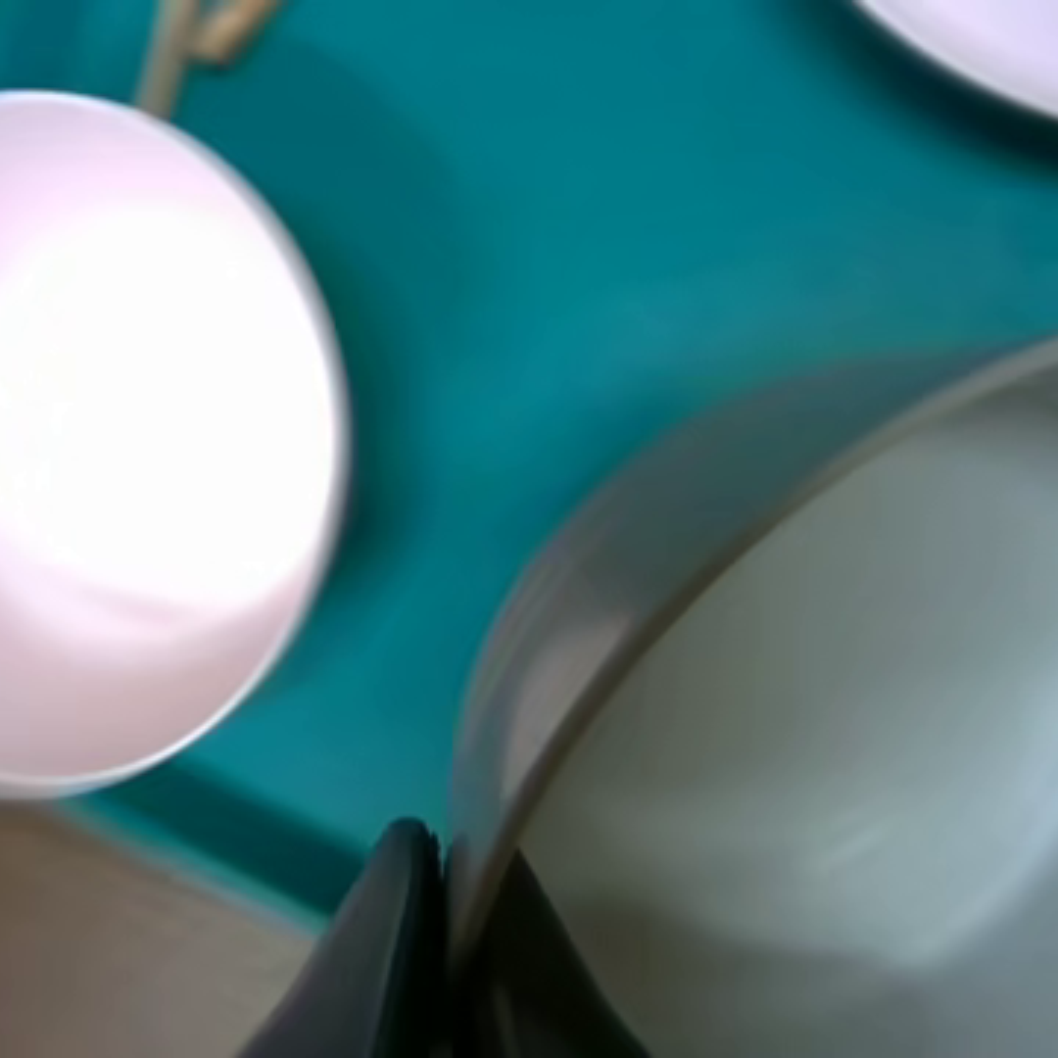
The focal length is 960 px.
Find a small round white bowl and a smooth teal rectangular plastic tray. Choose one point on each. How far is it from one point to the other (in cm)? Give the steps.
Small round white bowl: pixel (30, 407), depth ≈ 20.4 cm
Smooth teal rectangular plastic tray: pixel (639, 204), depth ≈ 18.8 cm
Gap in the image plane ≈ 13.3 cm
Depth gap = 20.4 - 18.8 = 1.6 cm
Straight-line distance = √(gap in the image plane² + depth gap²) = √(13.3² + 1.6²) = 13.4 cm
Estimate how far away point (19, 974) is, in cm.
22.8
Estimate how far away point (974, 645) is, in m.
0.13
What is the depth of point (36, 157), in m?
0.17
